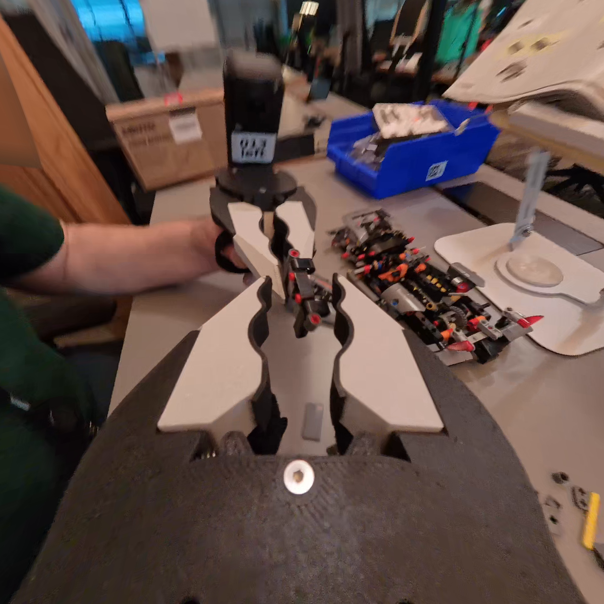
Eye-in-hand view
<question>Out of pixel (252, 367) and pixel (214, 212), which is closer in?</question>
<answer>pixel (252, 367)</answer>
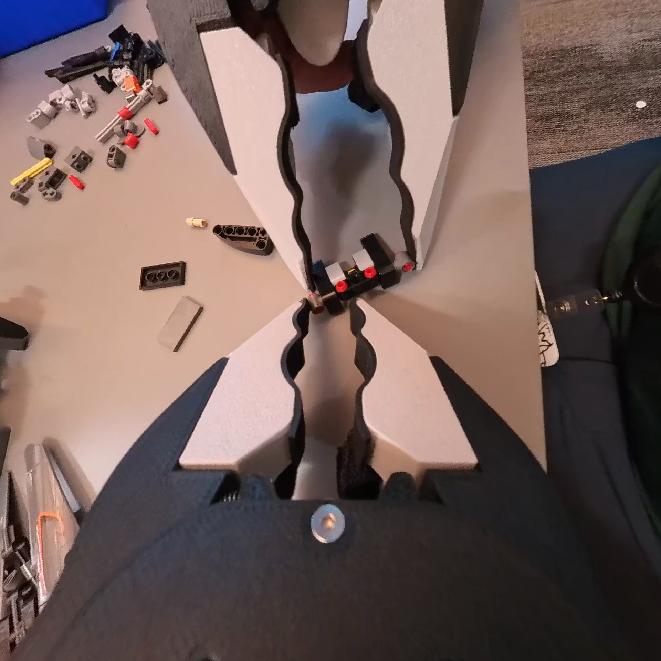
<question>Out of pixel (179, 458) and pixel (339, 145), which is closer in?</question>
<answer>pixel (179, 458)</answer>
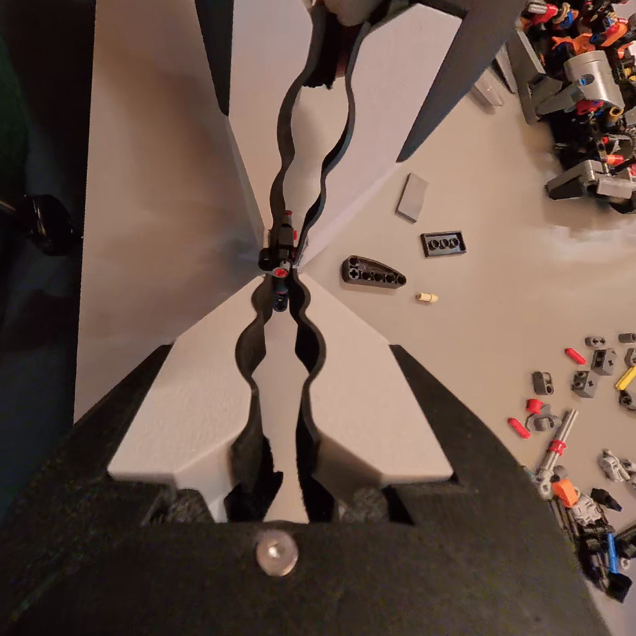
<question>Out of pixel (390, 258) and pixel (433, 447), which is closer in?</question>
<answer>pixel (433, 447)</answer>
